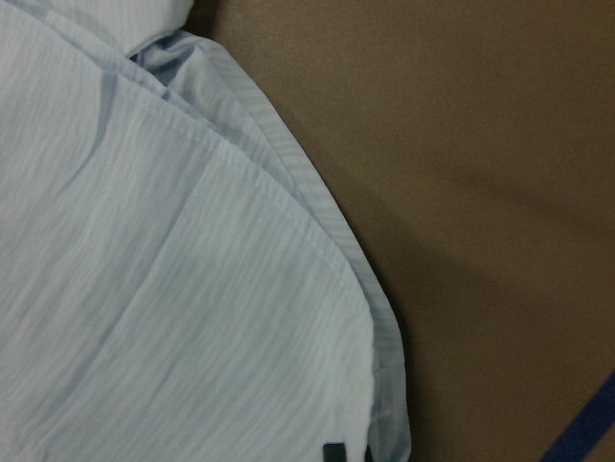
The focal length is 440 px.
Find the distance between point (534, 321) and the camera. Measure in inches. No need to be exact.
6
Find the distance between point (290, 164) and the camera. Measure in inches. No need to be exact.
7
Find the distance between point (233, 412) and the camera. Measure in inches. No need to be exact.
7
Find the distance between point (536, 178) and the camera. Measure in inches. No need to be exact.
6
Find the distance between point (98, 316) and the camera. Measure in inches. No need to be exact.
8
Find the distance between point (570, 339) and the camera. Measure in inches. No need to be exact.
6
